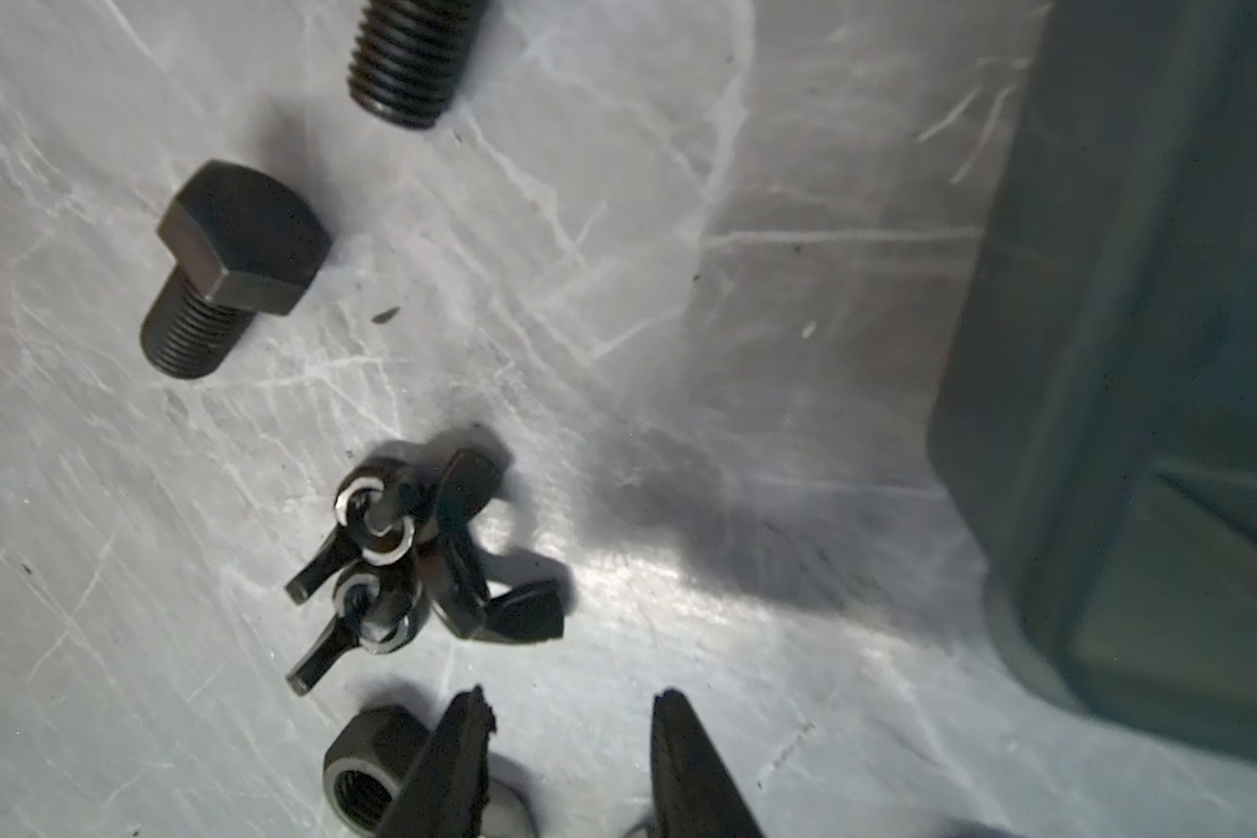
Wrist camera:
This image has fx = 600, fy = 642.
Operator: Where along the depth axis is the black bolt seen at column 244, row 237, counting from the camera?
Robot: The black bolt seen at column 244, row 237 lies at roughly 10.0 cm from the camera.
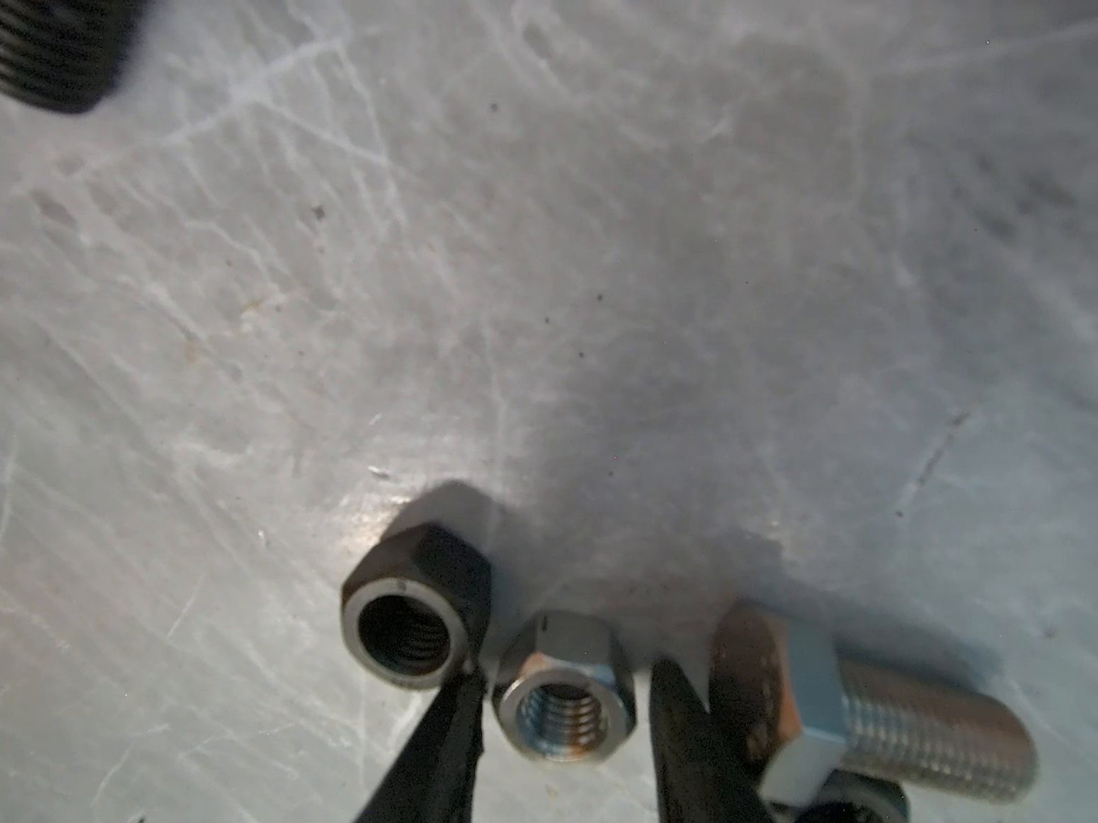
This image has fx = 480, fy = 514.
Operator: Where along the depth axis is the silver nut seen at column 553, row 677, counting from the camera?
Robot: The silver nut seen at column 553, row 677 lies at roughly 8.3 cm from the camera.
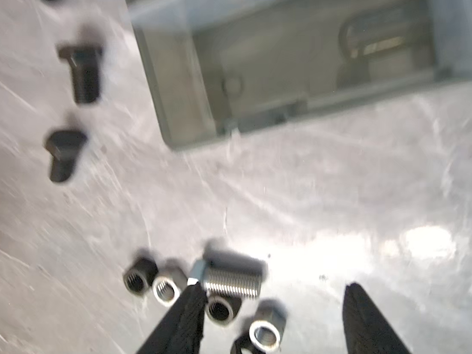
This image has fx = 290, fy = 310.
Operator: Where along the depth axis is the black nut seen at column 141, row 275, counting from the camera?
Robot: The black nut seen at column 141, row 275 lies at roughly 22.4 cm from the camera.
